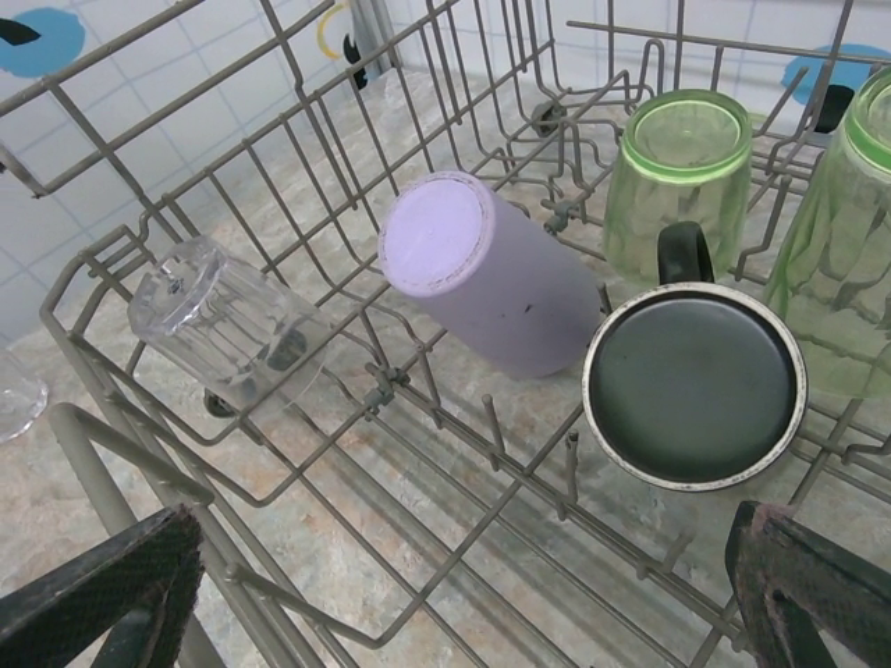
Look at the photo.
Prompt: A lid slides in horizontally and hides the black handled mug only after hiding the lavender tumbler. From which side of the image does it enter: left or right?
Response: left

Prompt: If someone accidentally deleted half the image and the black handled mug vanished, which half went, right or left?
Response: right

Prompt: Treating the image as a 2D array with row 0 at the bottom, is the lavender tumbler in a lower-numbered row than the black handled mug?
Response: no

